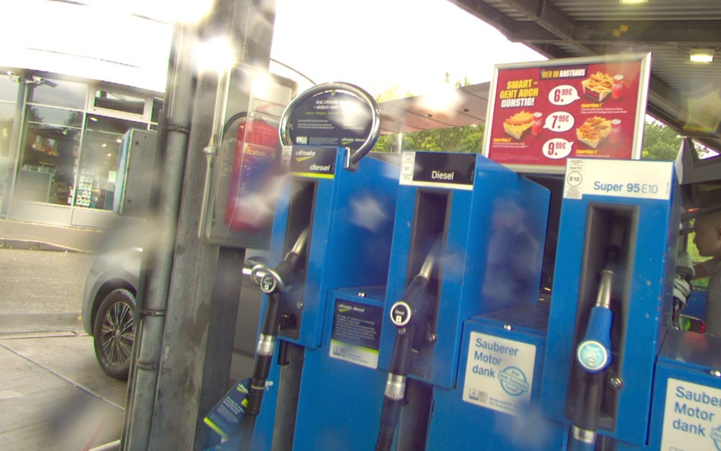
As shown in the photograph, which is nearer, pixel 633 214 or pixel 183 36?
pixel 633 214

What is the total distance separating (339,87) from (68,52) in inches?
563

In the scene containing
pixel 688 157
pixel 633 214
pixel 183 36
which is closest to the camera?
pixel 633 214

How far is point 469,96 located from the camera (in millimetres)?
1230

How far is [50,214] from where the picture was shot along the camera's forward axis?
45.0 feet

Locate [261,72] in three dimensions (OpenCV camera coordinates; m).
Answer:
(-0.35, -0.53, 1.86)

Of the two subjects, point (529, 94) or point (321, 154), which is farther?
point (321, 154)

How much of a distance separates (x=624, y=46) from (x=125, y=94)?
1473 cm

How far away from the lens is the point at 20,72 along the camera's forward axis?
45.3ft

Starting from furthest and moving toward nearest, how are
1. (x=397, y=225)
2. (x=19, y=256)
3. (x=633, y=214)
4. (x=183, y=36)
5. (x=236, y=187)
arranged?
1. (x=19, y=256)
2. (x=183, y=36)
3. (x=236, y=187)
4. (x=397, y=225)
5. (x=633, y=214)

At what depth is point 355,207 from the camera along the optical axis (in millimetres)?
1376

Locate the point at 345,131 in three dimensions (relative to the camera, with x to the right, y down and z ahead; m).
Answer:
(-0.04, -0.24, 1.35)

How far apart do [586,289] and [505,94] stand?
50.1 inches

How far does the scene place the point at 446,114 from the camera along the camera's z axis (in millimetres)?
14113

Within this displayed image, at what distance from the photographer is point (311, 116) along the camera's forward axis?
1.52 m

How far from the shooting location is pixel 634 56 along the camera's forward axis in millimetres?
1073

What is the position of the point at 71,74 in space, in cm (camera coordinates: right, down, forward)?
(-715, -361, 1326)

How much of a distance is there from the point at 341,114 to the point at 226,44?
34.6 inches

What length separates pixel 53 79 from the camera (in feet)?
45.5

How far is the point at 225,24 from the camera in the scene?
2.06 m

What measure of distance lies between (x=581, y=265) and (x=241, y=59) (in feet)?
5.30

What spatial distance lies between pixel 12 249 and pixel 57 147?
414 inches

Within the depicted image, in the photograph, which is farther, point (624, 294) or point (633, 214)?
point (624, 294)
